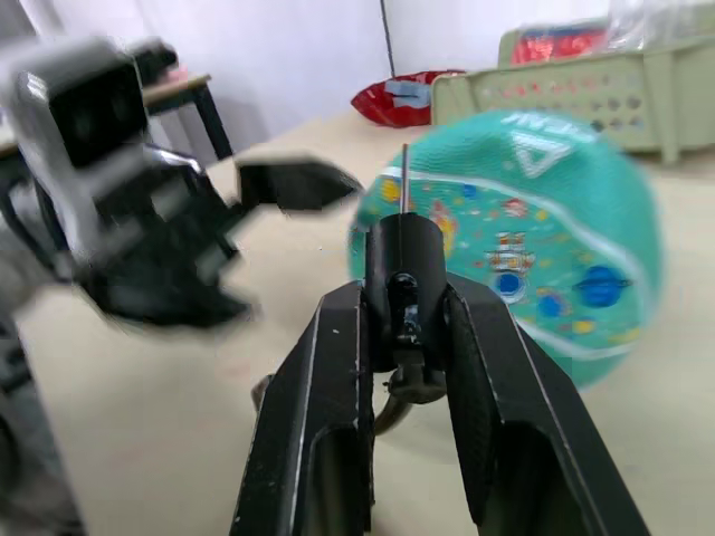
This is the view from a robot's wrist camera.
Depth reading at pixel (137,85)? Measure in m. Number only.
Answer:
0.181
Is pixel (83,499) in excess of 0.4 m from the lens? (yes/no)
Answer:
no
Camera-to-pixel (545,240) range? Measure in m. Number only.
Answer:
0.221
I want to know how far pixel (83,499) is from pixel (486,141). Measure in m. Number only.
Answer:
0.330
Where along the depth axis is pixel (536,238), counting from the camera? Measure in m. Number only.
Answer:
0.224
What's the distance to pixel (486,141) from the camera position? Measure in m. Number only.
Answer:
0.239
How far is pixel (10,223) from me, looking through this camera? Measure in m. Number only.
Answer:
0.222
